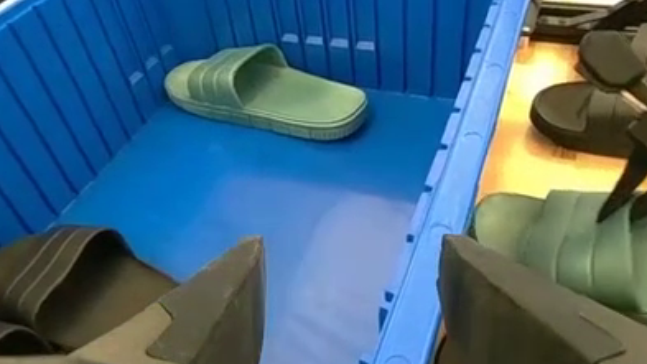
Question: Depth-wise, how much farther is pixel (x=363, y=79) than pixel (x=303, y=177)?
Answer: About 8.6cm

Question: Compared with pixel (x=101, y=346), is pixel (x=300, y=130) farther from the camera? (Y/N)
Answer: Y

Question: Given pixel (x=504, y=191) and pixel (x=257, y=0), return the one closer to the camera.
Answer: Pixel (x=504, y=191)

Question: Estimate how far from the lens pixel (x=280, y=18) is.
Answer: About 62.1cm

